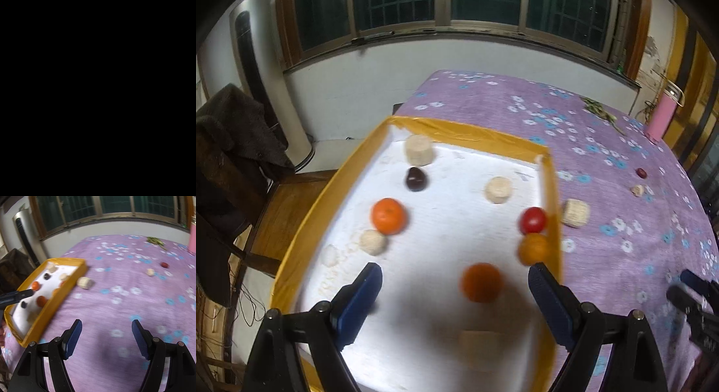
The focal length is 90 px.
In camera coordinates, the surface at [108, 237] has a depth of 503 mm.
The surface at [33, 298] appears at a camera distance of 274 mm.
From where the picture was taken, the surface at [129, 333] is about 149 mm away.
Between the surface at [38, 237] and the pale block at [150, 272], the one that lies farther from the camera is the surface at [38, 237].
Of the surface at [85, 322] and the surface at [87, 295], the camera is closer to the surface at [85, 322].
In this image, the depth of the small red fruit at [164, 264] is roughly 234 mm.
